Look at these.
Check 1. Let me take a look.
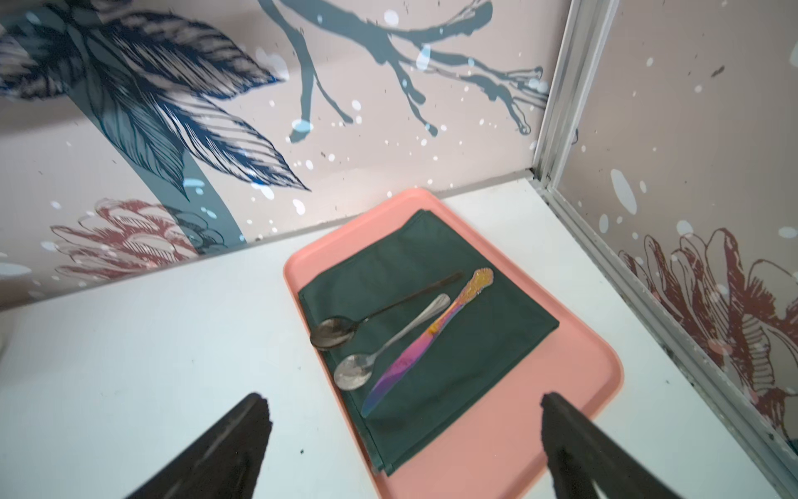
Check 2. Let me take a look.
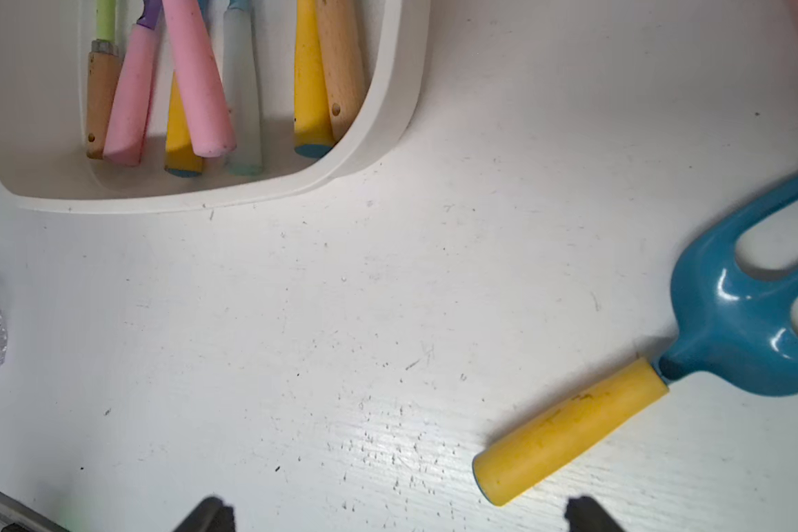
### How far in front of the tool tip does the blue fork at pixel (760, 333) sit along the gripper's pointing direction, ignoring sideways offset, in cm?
It's 10.2 centimeters.

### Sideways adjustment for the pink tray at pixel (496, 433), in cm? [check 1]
About 9.3 centimeters to the right.

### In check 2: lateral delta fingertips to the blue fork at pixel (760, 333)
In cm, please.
Around 15.6 centimeters to the right.

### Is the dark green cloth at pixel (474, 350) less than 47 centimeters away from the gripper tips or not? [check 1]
Yes.

